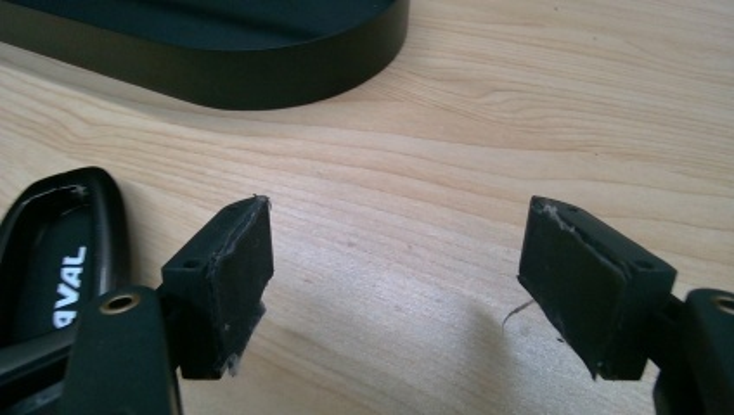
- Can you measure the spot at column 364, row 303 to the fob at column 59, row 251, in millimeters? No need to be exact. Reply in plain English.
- That's roughly 98 mm.
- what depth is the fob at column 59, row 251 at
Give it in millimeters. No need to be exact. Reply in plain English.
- The camera is 119 mm from the fob at column 59, row 251.
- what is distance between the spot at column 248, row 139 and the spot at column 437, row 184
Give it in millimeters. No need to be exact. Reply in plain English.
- That's roughly 80 mm.
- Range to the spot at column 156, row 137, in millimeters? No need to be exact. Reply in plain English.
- About 159 mm from the camera.
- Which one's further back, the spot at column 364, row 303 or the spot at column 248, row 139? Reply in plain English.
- The spot at column 248, row 139 is further.
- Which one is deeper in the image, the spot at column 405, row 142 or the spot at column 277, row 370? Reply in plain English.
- The spot at column 405, row 142 is the farther one.
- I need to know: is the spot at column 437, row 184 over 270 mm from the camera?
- No.
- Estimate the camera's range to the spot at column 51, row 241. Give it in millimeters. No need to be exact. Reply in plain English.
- 121 mm.
